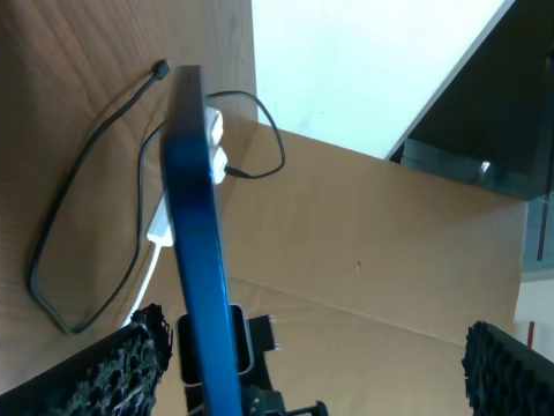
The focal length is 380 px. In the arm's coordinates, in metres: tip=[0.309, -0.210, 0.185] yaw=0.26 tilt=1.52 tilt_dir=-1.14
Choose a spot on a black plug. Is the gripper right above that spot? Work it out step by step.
Black plug: pixel (162, 68)
Where the gripper would land: left of the image
Offset right in the image ≈ 0.041 m
Offset up in the image ≈ -0.322 m
Image right, in the arm's axes = (cos(yaw), sin(yaw)) = (cos(0.26), sin(0.26)) = (0.966, 0.257)
Image up, in the arm's axes = (-sin(yaw), cos(yaw)) = (-0.257, 0.966)
Move = offset right × image right + offset up × image up = 0.041 × (0.966, 0.257) + (-0.322) × (-0.257, 0.966) = (0.122, -0.301) m
New position = tip + move = (0.309, -0.210) + (0.122, -0.301) = (0.431, -0.511) m
Distance to move = √(0.122² + (-0.301)²) = 0.325 m
Lined up (within 0.02 m)? 0.325 ≥ 0.02, so no
